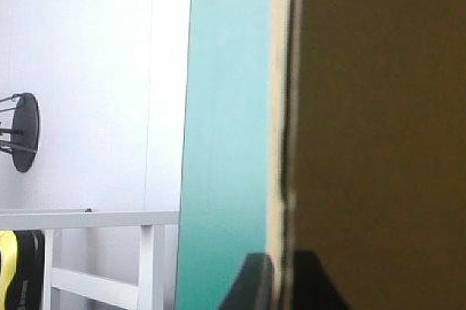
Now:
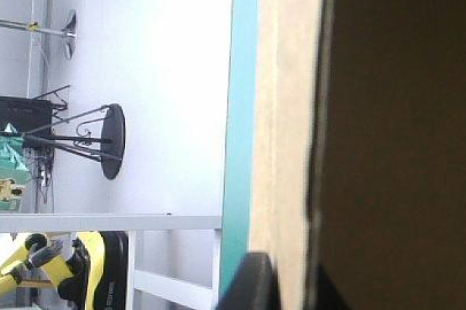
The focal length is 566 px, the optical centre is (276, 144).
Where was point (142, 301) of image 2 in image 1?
[60, 299]
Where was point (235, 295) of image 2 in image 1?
on the gripper
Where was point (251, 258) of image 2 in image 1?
on the gripper
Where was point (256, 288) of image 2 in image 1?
on the gripper
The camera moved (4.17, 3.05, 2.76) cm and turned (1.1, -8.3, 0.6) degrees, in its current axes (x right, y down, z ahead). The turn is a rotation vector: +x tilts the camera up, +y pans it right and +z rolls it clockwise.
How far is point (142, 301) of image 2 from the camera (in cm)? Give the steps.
In image 1: (60, 299)
Lens distortion: small
Without the rotation = (60, 299) rotated by (-1.1, 8.3, -0.6) degrees = (150, 306)
Disparity in x = 150 - 142 = 8 px, too small to triangulate
Depth ~ 327.5 cm
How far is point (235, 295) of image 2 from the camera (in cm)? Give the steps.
In image 1: it moves with the camera, so can't triangulate
Depth ~ 9.6 cm
